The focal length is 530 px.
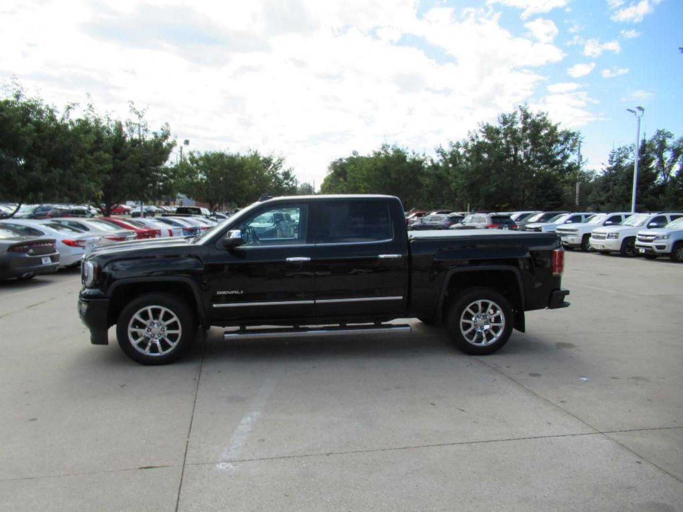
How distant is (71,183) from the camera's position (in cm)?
2042

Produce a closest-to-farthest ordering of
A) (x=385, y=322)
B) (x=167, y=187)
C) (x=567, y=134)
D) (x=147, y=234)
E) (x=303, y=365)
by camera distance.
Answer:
(x=303, y=365) → (x=385, y=322) → (x=147, y=234) → (x=167, y=187) → (x=567, y=134)

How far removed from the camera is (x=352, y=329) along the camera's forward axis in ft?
20.4

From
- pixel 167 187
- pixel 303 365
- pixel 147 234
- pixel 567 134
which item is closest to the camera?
pixel 303 365

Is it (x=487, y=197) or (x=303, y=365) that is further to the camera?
(x=487, y=197)

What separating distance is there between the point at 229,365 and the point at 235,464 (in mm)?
2369

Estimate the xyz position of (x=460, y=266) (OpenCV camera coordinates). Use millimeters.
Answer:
(1396, 125, 6180)

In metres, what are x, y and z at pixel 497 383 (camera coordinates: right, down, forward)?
(1.57, 1.29, 5.31)

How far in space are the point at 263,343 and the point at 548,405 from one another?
3.62 metres

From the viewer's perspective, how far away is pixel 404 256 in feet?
20.1

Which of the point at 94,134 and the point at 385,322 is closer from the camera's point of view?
the point at 385,322

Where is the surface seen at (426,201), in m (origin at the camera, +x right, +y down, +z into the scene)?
(8.23, -5.29, 50.81)

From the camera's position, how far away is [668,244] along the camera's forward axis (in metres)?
18.5

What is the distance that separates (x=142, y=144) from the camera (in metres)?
28.5

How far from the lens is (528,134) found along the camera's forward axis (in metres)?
36.0

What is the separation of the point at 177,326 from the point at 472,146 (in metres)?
35.5

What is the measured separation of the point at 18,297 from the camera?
10922 mm

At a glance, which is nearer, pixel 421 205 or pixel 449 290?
pixel 449 290

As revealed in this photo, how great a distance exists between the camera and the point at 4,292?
1161 centimetres

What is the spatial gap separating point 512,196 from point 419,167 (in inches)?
622

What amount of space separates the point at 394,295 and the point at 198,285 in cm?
223

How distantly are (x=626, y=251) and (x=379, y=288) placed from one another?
62.3 ft

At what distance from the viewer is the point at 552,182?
3769 centimetres
